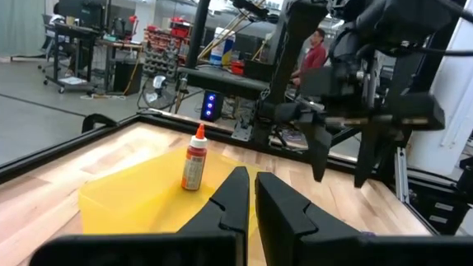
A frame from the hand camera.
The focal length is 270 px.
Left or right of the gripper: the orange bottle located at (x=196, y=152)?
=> left
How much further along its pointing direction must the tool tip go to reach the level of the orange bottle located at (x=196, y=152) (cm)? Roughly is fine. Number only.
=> 34
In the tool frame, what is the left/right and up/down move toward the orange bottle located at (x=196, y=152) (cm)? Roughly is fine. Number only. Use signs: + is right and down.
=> (-7, 14)
